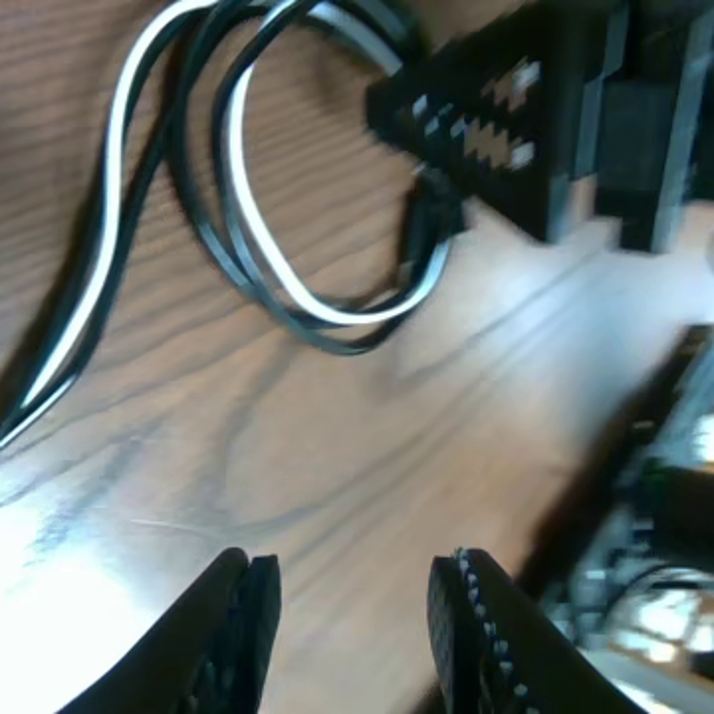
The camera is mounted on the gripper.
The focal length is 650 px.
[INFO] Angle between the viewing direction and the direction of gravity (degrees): 46
